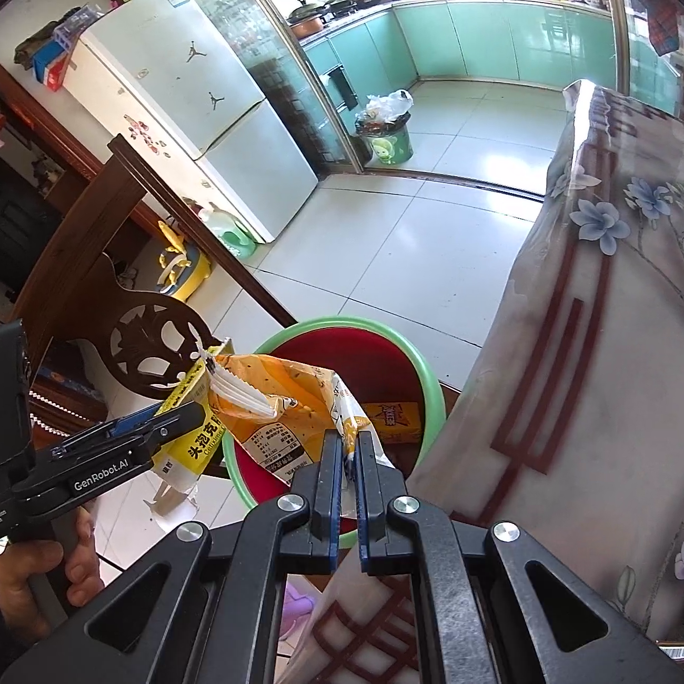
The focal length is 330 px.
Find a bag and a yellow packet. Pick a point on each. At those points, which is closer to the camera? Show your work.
Bag: at (389, 107), depth ≈ 120.1 cm
Yellow packet: at (392, 421), depth ≈ 46.9 cm
Comparison: 46.9 < 120.1
Closer: yellow packet
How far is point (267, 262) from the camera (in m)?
1.53
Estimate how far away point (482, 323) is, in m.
0.98
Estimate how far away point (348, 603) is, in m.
0.17
